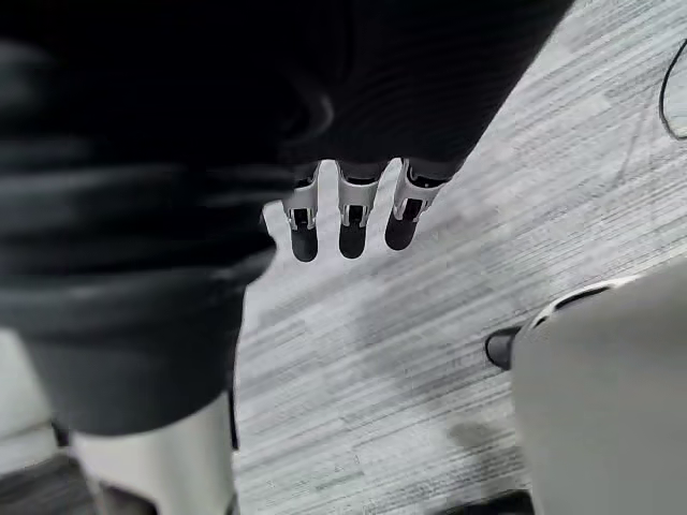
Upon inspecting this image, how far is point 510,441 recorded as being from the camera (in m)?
0.495

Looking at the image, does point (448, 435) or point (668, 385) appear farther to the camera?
point (448, 435)

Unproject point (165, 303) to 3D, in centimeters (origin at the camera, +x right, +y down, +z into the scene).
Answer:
(-2.7, 0.5, 5.2)

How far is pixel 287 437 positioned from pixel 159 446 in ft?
2.120

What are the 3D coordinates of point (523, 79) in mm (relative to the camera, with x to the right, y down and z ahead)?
(321, -324, 544)

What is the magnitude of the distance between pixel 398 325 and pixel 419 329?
0.036 m

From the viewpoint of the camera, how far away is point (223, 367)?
0.220 feet

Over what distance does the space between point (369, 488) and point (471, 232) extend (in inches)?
18.89

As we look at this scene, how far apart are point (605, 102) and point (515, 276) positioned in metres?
0.307

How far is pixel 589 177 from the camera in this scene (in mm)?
499

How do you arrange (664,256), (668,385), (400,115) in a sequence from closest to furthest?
(400,115), (668,385), (664,256)

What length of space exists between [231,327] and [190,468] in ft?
0.098

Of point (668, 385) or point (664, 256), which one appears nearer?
point (668, 385)

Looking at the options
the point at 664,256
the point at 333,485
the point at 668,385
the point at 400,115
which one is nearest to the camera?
the point at 400,115

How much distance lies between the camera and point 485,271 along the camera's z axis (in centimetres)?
53.2

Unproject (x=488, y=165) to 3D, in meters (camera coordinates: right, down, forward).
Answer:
(0.263, -0.179, 0.548)

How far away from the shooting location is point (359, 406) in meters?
0.587

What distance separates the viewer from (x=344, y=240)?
0.187 metres

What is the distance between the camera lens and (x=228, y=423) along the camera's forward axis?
75 millimetres

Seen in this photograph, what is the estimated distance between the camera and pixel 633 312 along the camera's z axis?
16.7 cm

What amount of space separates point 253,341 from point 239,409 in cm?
14.5

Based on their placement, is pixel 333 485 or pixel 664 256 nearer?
pixel 664 256

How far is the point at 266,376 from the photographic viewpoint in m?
0.663
